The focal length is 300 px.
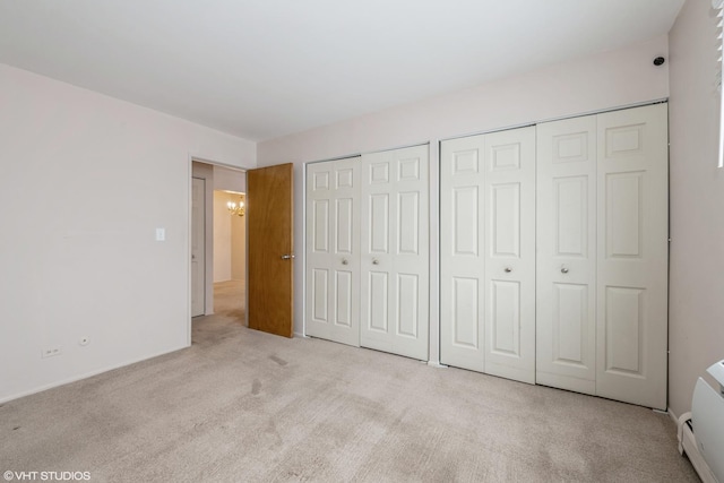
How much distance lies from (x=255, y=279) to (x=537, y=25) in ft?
12.2

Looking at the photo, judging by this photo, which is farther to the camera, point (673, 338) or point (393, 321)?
point (393, 321)

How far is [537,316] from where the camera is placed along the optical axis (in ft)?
7.89

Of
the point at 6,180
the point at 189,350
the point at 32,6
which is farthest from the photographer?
the point at 189,350

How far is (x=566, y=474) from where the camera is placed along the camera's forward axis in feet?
4.95

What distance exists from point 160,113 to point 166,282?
177 centimetres

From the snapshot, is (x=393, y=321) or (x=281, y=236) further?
(x=281, y=236)

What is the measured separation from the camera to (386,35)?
6.45ft

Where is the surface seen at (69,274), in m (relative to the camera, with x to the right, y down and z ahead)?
(-2.48, 0.28, 2.56)

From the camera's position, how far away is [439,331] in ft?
9.32

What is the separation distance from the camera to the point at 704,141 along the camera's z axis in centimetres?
156

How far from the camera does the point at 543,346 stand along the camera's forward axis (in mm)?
2389

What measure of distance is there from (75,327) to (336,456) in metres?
2.54

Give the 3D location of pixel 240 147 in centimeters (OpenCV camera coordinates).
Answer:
(-160, -123, 397)

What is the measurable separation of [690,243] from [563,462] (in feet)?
4.58

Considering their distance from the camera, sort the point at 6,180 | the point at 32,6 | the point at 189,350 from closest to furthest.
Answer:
1. the point at 32,6
2. the point at 6,180
3. the point at 189,350

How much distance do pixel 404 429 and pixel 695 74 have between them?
2.59 metres

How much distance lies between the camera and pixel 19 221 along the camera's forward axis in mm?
2299

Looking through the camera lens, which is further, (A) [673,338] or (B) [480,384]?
(B) [480,384]

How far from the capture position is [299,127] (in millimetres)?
3605

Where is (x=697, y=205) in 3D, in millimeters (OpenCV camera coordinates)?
(1805, -195, 1628)

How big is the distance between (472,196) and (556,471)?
1.92 meters

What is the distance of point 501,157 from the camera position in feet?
8.30
